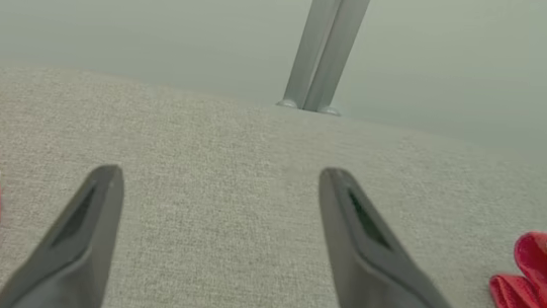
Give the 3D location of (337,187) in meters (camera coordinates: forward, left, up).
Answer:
(0.099, -0.012, -0.007)

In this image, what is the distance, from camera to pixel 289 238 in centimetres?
28.4

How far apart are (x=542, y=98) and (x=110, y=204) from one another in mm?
873

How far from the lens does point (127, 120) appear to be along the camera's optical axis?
0.353 meters

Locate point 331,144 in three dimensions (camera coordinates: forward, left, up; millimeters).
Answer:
(402, -45, 8)

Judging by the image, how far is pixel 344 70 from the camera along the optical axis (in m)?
0.768

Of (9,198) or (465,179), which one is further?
(465,179)

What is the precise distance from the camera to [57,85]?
379mm

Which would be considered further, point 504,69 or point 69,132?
point 504,69

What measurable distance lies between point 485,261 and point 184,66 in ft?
1.727

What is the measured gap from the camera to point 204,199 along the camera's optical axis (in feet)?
0.964

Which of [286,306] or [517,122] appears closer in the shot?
[286,306]

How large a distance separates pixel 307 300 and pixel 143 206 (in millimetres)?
103

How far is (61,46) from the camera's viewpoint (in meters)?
0.687

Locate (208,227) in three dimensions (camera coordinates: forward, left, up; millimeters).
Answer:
(274, 36, -41)

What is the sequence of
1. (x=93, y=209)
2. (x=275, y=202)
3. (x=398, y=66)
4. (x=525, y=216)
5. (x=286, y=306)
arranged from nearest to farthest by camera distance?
(x=93, y=209)
(x=286, y=306)
(x=275, y=202)
(x=525, y=216)
(x=398, y=66)

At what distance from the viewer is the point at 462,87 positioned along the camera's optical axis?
80.6 cm

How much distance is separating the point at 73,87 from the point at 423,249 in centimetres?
28.4

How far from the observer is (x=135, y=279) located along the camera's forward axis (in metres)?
0.231

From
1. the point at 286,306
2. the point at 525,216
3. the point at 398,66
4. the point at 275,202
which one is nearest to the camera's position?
the point at 286,306

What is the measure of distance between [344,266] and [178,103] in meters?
0.333

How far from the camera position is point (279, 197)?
31.5cm

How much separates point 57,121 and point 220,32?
1.375ft
